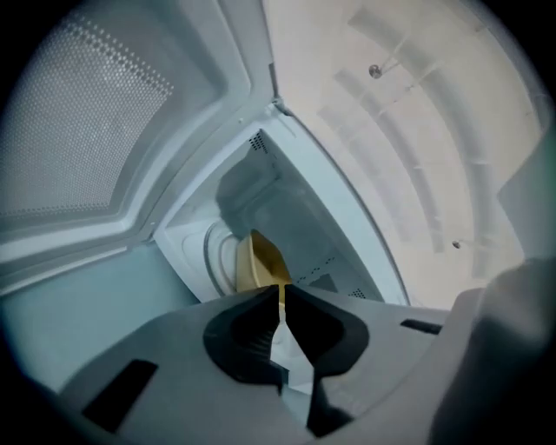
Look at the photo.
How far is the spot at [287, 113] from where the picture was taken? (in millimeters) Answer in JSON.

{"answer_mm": 110}

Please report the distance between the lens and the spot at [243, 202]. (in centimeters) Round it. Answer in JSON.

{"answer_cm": 36}

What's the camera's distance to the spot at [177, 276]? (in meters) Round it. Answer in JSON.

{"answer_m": 0.16}

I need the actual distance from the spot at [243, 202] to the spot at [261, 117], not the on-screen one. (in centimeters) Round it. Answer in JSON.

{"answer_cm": 27}

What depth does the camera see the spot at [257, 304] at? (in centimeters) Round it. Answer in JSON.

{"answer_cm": 7}

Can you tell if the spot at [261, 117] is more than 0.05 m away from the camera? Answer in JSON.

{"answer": true}

